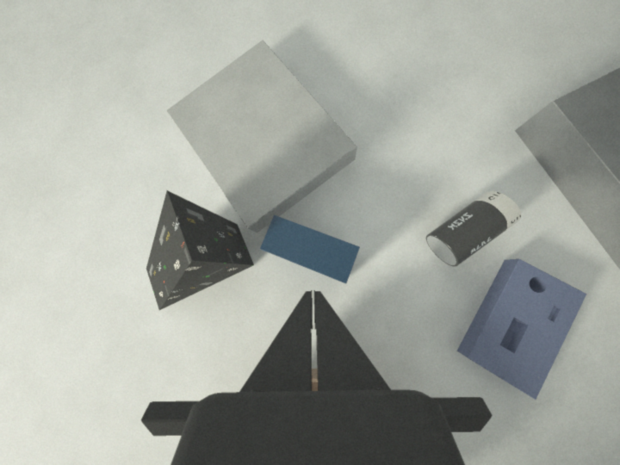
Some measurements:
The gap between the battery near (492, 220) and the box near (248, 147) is 0.096m.
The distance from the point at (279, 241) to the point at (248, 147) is 0.100m.
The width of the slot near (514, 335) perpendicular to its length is 0.011m.
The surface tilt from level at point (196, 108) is 0 degrees.
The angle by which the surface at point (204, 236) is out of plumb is 0 degrees.
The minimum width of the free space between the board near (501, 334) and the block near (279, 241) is 0.108m.
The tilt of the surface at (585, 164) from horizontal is 90 degrees.
